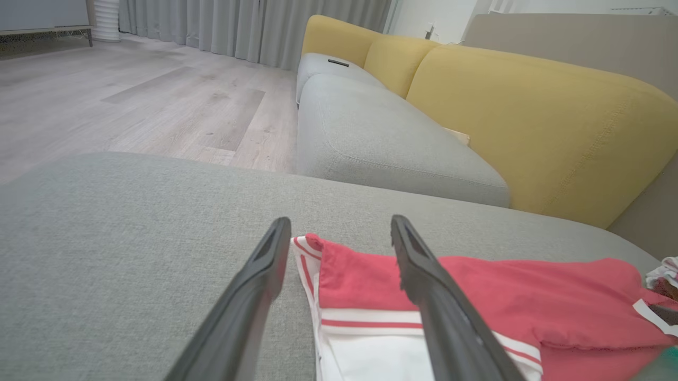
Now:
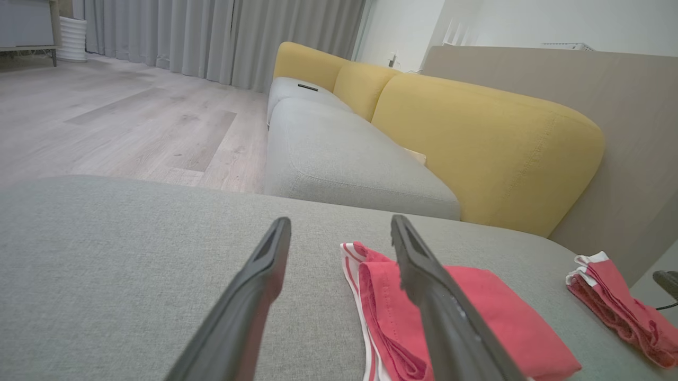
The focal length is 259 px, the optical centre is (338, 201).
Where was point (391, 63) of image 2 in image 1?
[428, 35]
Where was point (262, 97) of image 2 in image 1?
[290, 75]
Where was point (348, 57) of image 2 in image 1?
[380, 30]
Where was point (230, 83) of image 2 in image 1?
[258, 61]
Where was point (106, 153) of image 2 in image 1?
[141, 131]
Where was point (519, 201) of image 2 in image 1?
[580, 189]
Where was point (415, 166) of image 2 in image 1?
[459, 147]
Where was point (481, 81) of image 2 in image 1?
[534, 52]
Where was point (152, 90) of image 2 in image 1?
[183, 68]
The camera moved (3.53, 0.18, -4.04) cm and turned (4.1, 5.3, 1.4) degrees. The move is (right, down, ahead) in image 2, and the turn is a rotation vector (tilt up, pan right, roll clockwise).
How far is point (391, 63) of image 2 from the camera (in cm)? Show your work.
Same point in image 1: (428, 35)
Lens distortion: small
With the camera's turn undone = (428, 35) rotated by (-4.1, -5.3, -1.4) degrees = (395, 62)
Disparity in x = 395 - 391 = 4 px, too small to triangulate
Depth ≈ 223.0 cm
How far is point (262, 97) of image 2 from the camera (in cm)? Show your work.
Same point in image 1: (290, 75)
Lens distortion: small
With the camera's turn undone = (290, 75) rotated by (-4.1, -5.3, -1.4) degrees = (264, 96)
Disparity in x = 264 - 262 = 2 px, too small to triangulate
Depth ≈ 311.6 cm
